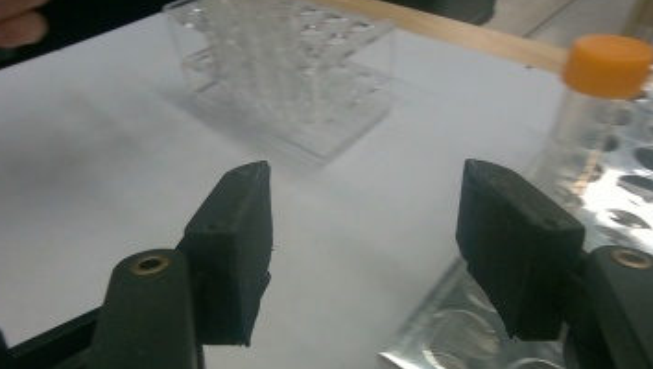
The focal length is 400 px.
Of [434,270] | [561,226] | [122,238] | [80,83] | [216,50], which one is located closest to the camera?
[561,226]

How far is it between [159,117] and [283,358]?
231mm

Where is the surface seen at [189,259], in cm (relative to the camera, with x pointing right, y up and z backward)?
(-2.5, -1.4, -7.4)

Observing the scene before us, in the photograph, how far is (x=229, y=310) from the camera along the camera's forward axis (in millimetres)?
78

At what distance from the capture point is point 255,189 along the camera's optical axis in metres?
0.090

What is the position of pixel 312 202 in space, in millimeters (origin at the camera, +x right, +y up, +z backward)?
(-9, -11, -253)

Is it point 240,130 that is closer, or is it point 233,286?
point 233,286

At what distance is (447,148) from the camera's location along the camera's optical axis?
28.3 cm

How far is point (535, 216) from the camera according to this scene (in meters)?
0.075

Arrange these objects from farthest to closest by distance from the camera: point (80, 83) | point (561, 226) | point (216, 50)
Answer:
point (80, 83) > point (216, 50) > point (561, 226)

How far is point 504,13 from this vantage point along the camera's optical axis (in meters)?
2.132

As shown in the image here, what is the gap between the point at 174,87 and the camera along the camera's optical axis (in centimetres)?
36.3

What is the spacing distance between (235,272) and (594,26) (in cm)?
247.1

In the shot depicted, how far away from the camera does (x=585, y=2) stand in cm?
220.2

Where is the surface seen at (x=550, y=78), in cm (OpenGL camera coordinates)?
(19.4, 9.2, -34.3)

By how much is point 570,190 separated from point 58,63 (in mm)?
460

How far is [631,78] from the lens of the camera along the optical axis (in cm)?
10.5

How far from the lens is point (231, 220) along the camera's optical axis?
0.077 meters

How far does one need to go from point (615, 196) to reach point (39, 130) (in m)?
0.382

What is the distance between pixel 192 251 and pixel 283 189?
0.189 meters

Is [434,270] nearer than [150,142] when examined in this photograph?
Yes

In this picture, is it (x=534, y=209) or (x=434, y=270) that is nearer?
(x=534, y=209)

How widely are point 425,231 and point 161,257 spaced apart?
181 mm
